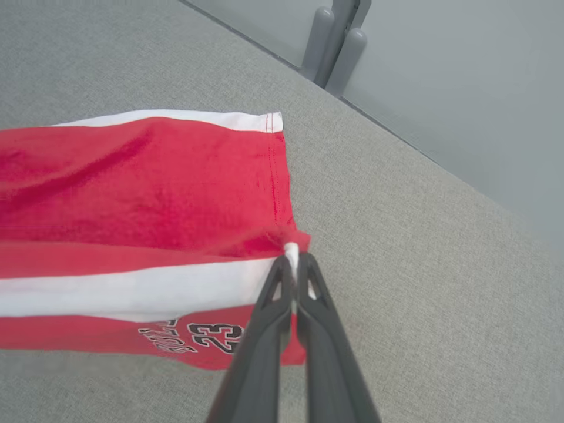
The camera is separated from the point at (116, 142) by 25.1 cm.
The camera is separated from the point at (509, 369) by 26.4 cm.
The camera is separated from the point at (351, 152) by 31.6 cm.
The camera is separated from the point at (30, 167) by 23.0 cm.
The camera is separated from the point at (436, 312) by 26.8 cm.
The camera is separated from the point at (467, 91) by 51.1 cm.
